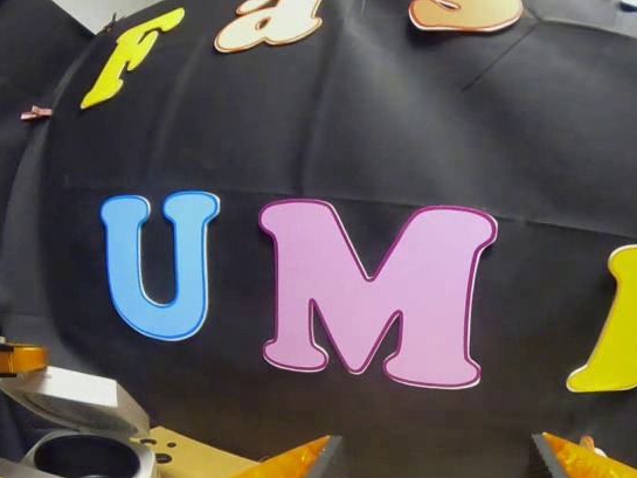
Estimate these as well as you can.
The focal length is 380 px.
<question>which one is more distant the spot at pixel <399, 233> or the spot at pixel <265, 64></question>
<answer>The spot at pixel <265, 64>, it's more distant.</answer>
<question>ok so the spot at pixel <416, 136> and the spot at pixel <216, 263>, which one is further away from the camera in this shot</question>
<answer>the spot at pixel <216, 263></answer>
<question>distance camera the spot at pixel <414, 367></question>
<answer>I'd estimate 51.1 cm.</answer>
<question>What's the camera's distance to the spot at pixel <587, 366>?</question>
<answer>Close to 43.5 cm.</answer>
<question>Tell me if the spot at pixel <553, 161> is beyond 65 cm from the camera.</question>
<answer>No</answer>
